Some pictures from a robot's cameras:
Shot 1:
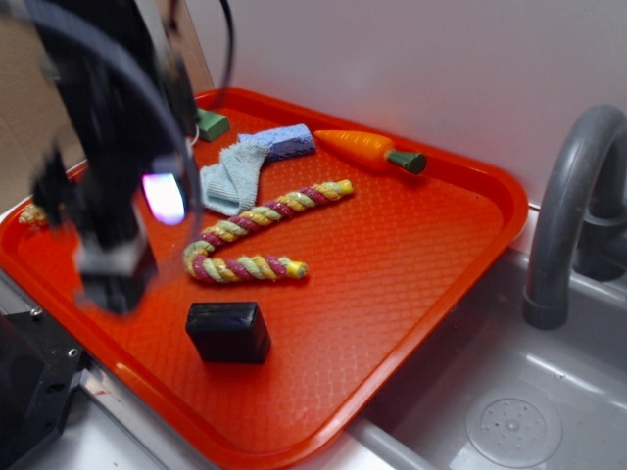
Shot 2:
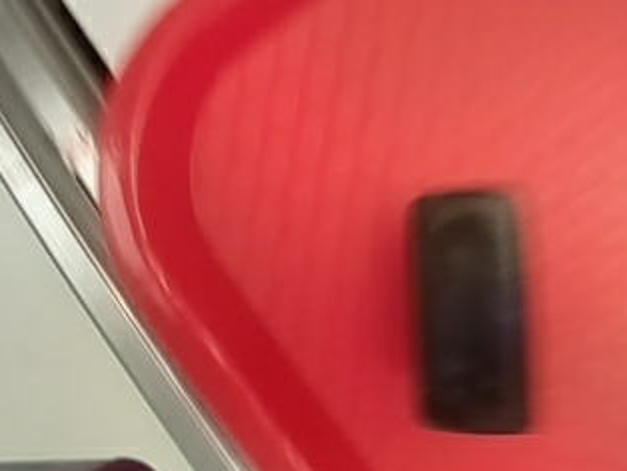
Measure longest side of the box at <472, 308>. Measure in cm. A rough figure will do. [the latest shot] Approximately 6 centimetres.
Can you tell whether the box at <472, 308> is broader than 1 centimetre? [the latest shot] Yes.
